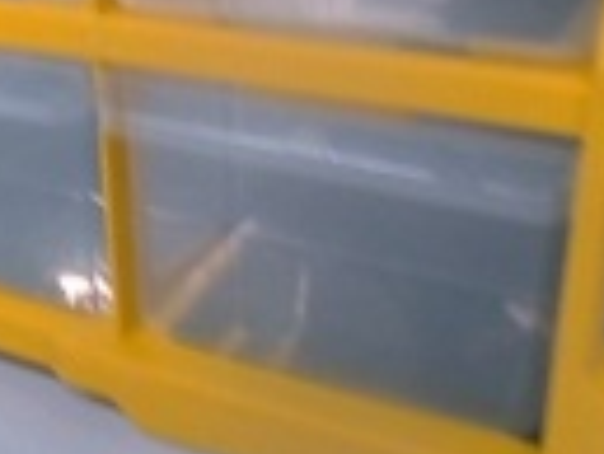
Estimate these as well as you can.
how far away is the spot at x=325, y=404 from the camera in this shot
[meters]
Close to 0.265 m.
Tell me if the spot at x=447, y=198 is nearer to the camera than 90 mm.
no
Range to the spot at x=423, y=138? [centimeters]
22.0 cm from the camera.
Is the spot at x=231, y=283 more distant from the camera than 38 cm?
no
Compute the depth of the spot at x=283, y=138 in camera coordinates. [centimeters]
Close to 23.2 cm.
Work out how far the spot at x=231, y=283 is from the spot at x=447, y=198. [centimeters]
Around 7.8 cm.
